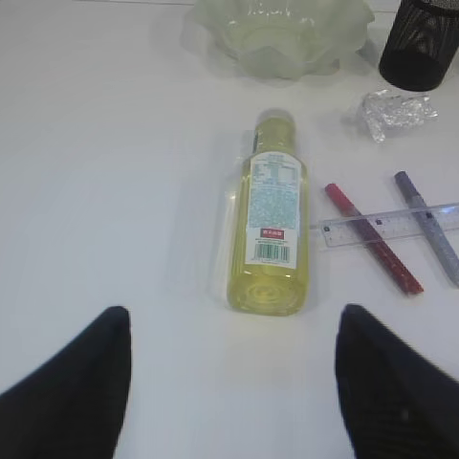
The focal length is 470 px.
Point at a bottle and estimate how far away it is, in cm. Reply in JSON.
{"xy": [270, 270], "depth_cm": 34.1}
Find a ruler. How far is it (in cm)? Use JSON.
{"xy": [393, 225], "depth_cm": 43.5}
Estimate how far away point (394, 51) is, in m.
0.570
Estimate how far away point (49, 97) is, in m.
0.542
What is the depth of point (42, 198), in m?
0.450
